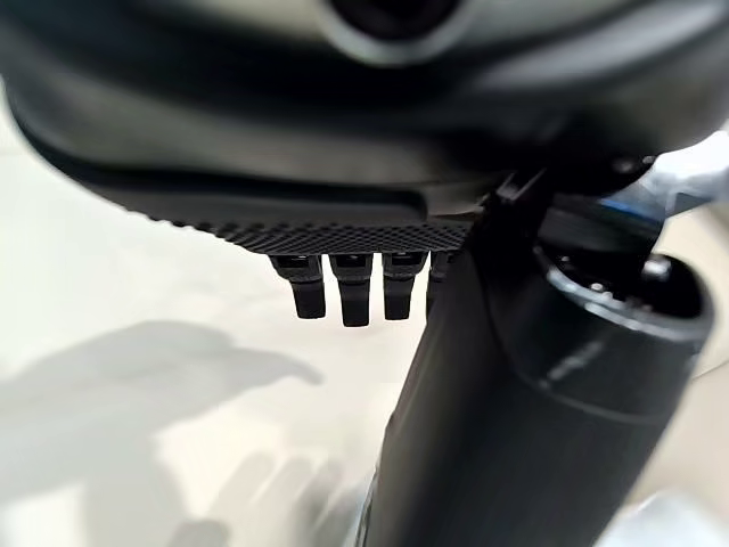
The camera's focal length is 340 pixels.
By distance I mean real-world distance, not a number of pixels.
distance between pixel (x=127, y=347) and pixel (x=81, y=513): 9 centimetres
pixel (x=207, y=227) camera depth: 7 centimetres
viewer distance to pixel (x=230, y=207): 7 centimetres
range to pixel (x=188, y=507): 20 centimetres
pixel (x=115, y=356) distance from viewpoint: 21 centimetres
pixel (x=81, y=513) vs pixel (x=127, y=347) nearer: Pixel (x=81, y=513)
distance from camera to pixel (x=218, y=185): 6 centimetres
